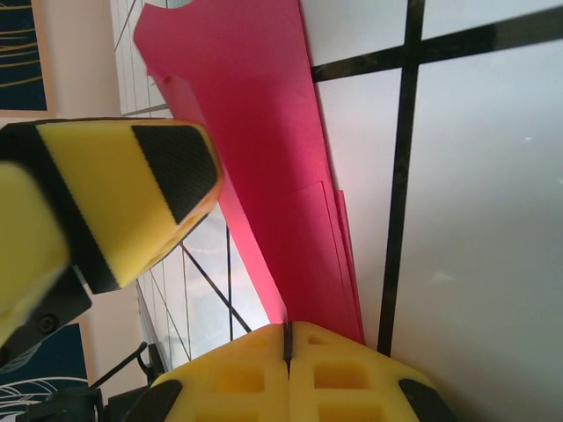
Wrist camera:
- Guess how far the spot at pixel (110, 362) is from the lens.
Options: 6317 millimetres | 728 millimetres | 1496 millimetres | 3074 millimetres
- 728 millimetres
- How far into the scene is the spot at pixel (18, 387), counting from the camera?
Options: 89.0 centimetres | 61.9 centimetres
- 61.9 centimetres
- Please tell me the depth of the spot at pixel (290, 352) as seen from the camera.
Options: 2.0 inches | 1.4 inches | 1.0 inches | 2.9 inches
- 2.9 inches
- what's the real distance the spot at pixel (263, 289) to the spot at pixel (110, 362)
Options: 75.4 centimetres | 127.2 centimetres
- 75.4 centimetres
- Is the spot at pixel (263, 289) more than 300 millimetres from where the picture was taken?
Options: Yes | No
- No
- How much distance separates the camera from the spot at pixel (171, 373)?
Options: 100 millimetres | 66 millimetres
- 66 millimetres
